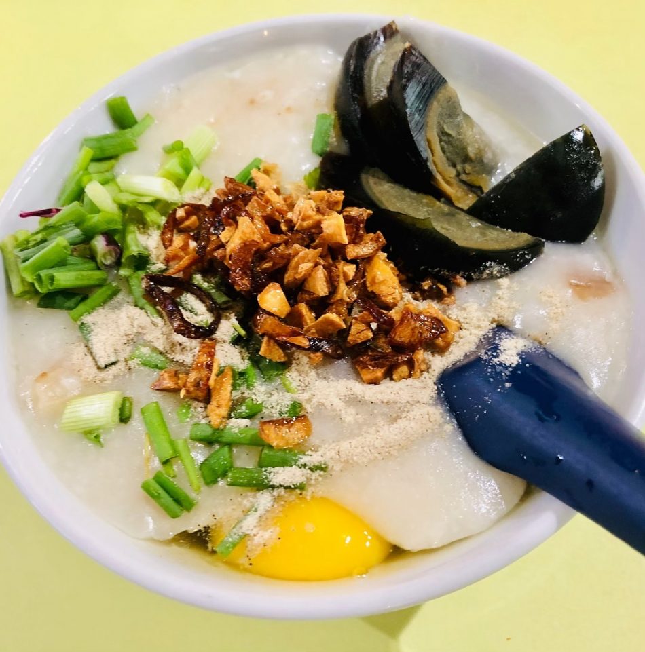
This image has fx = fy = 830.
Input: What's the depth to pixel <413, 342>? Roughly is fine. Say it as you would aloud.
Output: nineteen centimetres
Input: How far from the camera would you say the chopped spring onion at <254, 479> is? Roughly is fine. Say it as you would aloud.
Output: nineteen centimetres
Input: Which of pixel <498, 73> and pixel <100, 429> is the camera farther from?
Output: pixel <498, 73>
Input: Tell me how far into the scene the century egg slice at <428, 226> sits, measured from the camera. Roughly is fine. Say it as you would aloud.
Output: twenty centimetres
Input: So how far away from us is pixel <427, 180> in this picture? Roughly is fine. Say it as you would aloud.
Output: twenty-one centimetres
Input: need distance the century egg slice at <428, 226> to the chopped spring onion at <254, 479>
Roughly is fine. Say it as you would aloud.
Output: seven centimetres
